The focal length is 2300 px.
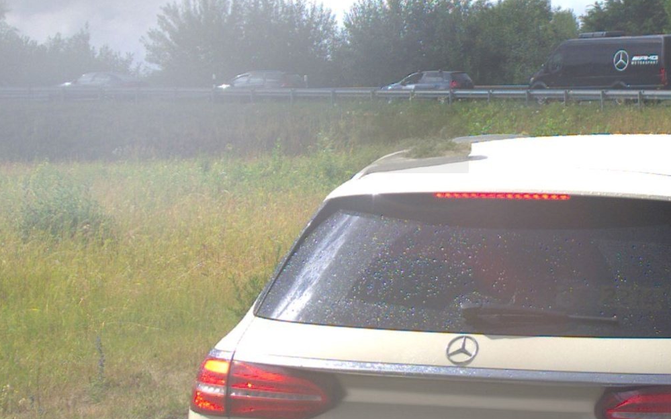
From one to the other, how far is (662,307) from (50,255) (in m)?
17.0

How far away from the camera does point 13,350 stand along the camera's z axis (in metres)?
15.4

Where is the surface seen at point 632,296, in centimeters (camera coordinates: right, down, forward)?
(72, 21, 557)

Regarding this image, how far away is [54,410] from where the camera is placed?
1277 cm

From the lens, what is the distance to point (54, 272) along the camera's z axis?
21.2m

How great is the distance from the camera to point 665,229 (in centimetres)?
545

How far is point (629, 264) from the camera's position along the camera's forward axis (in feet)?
18.0

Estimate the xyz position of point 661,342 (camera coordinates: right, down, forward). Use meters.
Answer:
(0.75, 0.30, 5.29)

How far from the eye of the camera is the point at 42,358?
15.0 m

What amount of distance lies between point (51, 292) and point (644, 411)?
15573mm

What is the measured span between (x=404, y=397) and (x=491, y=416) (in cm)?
22

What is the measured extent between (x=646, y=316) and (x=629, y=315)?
0.05 metres

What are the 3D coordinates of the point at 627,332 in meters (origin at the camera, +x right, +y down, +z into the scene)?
(0.68, 0.29, 5.38)

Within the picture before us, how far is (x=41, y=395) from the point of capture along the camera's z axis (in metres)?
13.3

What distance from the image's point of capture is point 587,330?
17.5ft

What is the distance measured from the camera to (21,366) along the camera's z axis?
48.3 ft
